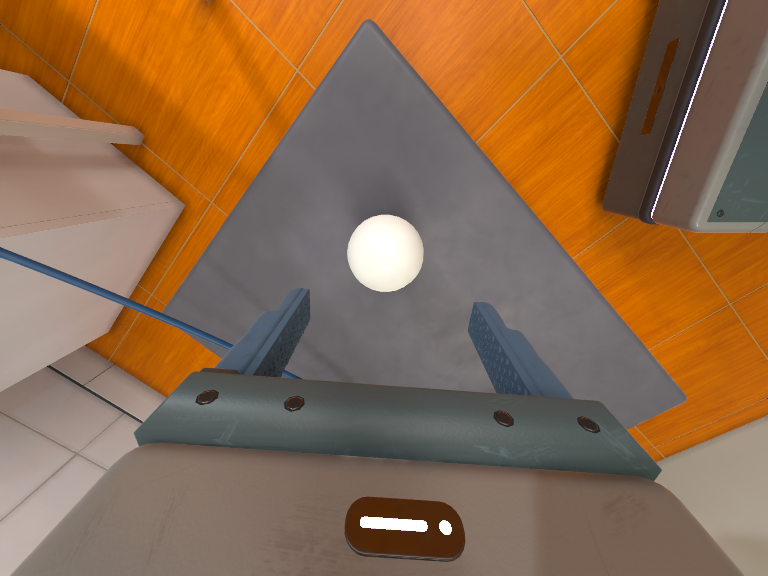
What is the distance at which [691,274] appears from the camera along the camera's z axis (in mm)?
719

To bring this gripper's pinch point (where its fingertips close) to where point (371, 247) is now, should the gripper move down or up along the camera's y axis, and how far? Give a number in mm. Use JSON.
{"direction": "up", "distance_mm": 41}

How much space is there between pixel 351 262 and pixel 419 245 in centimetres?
5.1

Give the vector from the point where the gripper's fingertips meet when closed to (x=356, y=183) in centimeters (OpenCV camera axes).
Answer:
(-3.0, -11.3, 10.5)

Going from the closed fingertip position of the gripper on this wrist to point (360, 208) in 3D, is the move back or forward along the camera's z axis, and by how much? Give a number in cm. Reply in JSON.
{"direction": "forward", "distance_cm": 11.4}

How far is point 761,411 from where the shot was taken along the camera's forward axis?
868 mm

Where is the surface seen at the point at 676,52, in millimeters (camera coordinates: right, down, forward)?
(484, -390, 465)

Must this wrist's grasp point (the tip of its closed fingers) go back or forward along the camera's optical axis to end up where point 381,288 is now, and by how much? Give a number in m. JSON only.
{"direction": "forward", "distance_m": 0.046}

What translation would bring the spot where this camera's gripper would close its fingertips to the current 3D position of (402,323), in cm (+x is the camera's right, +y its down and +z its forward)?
(1.8, 2.8, 16.2)

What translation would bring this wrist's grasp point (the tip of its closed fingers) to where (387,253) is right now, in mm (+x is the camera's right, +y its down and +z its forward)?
(-1, -36, 28)

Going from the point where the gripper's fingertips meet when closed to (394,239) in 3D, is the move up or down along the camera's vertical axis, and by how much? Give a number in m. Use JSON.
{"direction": "up", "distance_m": 0.046}

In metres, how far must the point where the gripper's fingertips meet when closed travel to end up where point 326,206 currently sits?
0.161

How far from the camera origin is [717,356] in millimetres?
805

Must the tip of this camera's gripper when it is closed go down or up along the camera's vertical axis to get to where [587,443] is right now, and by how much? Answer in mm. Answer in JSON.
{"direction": "down", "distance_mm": 22}

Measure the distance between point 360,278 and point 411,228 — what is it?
0.172 feet

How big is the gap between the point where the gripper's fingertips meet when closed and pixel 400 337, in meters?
0.177

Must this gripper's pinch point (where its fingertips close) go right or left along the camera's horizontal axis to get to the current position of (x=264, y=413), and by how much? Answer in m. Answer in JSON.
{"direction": "left", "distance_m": 0.031}

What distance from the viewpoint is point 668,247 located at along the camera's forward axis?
0.697 meters

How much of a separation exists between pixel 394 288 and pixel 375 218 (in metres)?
0.053

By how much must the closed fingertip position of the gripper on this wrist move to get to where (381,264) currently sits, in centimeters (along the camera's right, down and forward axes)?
(-0.6, -2.9, 3.0)
